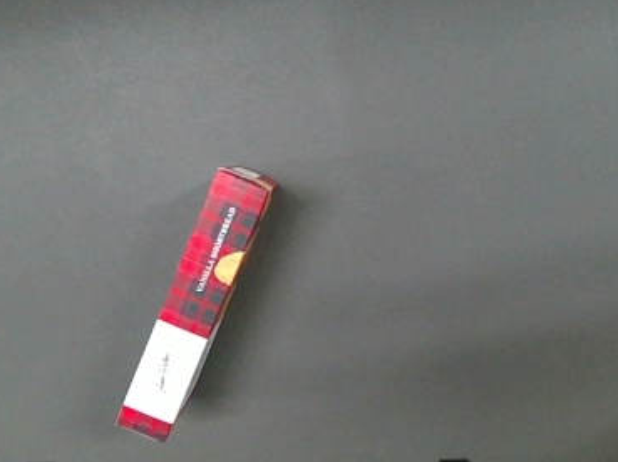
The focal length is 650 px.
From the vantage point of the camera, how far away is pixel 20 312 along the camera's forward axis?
0.560 metres

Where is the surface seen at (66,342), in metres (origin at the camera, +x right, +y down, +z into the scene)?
(-0.215, 0.099, 0.564)

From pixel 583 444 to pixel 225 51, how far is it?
1.518 ft

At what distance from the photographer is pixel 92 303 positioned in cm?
56.0

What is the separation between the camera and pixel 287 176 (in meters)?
0.547

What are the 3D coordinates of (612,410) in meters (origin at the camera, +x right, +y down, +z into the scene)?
(0.267, 0.159, 0.572)

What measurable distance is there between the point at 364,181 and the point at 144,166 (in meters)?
0.185

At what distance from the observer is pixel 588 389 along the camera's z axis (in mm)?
569

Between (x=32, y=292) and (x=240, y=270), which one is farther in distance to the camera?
(x=32, y=292)

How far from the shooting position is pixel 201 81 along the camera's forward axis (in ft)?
1.765

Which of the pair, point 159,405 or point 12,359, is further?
point 12,359

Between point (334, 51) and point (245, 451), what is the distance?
0.355 meters

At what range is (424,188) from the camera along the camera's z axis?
548 millimetres

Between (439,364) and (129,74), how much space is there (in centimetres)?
36.1

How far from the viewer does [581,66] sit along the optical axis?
1.761 feet

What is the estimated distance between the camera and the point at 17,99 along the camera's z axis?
53.9 centimetres

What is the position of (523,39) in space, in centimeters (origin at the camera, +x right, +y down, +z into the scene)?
(17.3, -15.4, 53.4)

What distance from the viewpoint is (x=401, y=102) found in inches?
21.26

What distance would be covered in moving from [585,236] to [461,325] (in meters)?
0.127

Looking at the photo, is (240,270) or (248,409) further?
(248,409)

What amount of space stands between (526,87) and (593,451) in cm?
32.5
